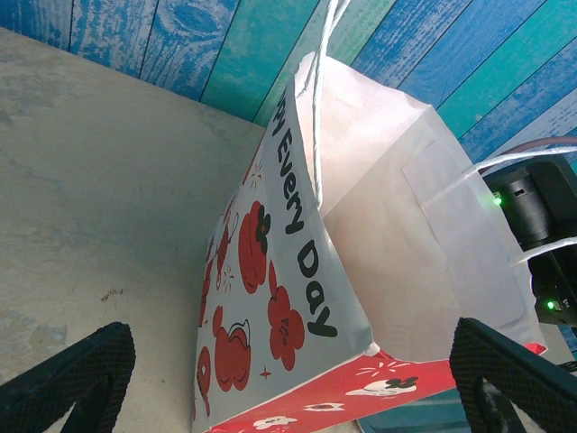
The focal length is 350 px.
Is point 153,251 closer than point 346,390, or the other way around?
point 346,390

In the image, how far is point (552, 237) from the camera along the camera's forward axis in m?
0.24

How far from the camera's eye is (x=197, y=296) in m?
0.38

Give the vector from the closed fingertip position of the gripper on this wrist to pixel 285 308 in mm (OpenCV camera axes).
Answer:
(-3, 12, 79)

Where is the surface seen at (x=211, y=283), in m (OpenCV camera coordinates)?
(-0.069, 0.058, 0.308)

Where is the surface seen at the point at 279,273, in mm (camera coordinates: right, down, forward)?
(-6, 30, 183)

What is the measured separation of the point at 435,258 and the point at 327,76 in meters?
0.15

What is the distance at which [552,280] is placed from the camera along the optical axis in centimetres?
24.4

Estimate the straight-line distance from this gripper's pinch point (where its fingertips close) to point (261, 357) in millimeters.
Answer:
108

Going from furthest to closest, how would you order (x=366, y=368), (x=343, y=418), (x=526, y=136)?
(x=526, y=136)
(x=343, y=418)
(x=366, y=368)

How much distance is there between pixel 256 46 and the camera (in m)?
0.52

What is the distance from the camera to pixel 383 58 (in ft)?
1.79

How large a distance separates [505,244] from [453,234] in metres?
0.04

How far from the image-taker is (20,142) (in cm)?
37.5

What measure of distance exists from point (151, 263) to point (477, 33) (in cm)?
56.0

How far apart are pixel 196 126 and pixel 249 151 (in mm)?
87

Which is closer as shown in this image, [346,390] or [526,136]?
[346,390]

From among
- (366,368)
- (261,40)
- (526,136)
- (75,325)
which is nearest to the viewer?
(366,368)

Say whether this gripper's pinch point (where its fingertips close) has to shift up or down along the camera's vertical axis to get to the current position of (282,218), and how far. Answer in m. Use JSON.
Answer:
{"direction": "up", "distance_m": 0.032}

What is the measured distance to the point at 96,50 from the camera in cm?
49.8

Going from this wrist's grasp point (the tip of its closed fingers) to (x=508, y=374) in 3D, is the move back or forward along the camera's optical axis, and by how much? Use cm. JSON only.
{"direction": "back", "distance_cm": 2.5}

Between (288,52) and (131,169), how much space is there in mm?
287

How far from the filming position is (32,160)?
1.217ft

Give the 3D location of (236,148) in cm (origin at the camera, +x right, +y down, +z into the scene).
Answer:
(-8.2, -10.5, 54.3)

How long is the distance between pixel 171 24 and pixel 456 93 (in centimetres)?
47.1

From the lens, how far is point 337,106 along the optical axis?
0.27 m
